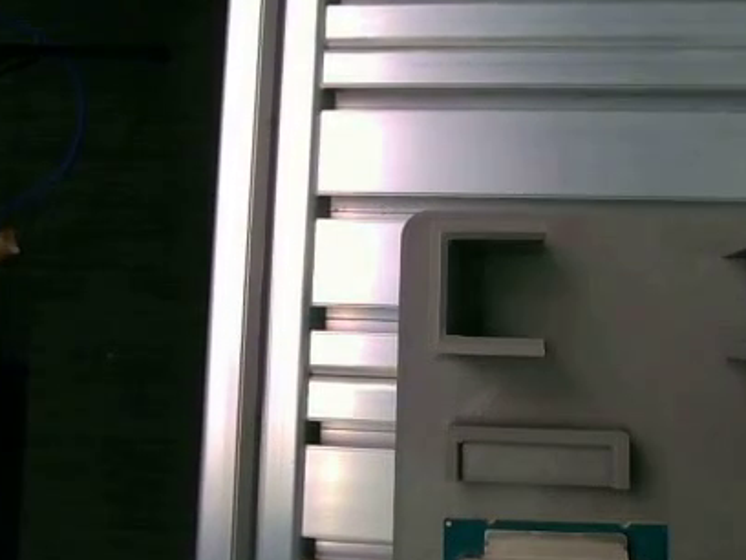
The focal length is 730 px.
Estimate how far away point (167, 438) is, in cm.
103.3
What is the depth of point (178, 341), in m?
1.042
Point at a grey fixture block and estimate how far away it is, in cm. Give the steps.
Location: (516, 456)
Opposite edges: (448, 453), (629, 460)
Size in pixels = sqrt((629 - 448)**2 + (460 - 453)**2) = 181 px
True size ~ 5.6 cm
Depth = focal length * true size / size in pixels = 730 * 5.6 / 181 = 22.6 cm
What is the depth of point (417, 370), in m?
0.242
